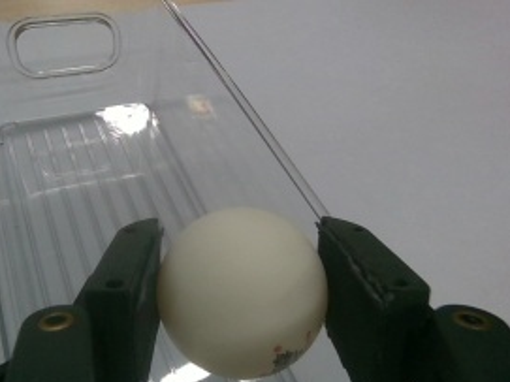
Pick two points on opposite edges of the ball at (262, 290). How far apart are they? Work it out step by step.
Real span ≈ 3.5 cm
Opposite edges: (160, 307), (323, 280)
Apparent span = √((323 − 160)² + (307 − 280)²) = 165 px
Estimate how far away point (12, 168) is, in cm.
21.6
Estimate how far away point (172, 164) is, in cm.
23.3
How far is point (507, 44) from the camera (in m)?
0.382
